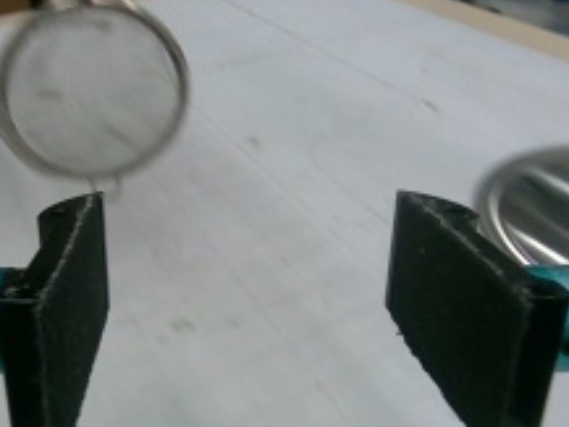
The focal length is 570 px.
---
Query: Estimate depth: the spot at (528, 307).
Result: Looks like 0.074 m.
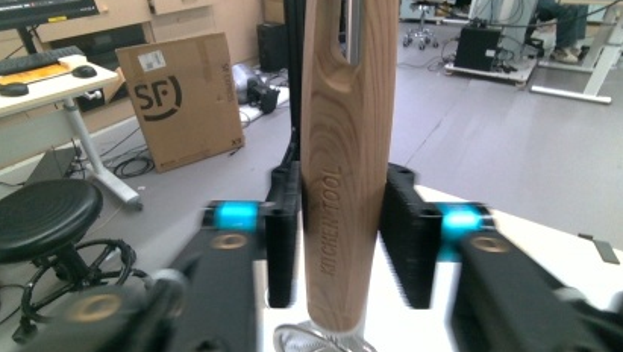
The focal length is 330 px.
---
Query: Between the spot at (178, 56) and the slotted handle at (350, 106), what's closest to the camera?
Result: Closer: the slotted handle at (350, 106)
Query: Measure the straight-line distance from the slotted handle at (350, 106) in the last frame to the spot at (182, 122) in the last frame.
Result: approx 1.807 m
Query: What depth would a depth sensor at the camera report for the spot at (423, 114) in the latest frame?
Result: The camera is 2.340 m from the spot at (423, 114) in the latest frame.
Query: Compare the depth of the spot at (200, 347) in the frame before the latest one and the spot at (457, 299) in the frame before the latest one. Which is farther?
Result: It would be the spot at (200, 347) in the frame before the latest one.
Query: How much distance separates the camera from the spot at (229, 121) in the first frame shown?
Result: I'd estimate 0.355 m.
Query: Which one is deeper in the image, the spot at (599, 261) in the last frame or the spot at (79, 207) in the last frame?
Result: The spot at (79, 207) in the last frame lies farther out.
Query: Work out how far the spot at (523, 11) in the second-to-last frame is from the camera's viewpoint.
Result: About 2.649 m.
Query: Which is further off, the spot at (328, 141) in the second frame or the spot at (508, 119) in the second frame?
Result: The spot at (508, 119) in the second frame is the more distant one.
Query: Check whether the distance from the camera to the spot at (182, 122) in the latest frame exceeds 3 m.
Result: nope
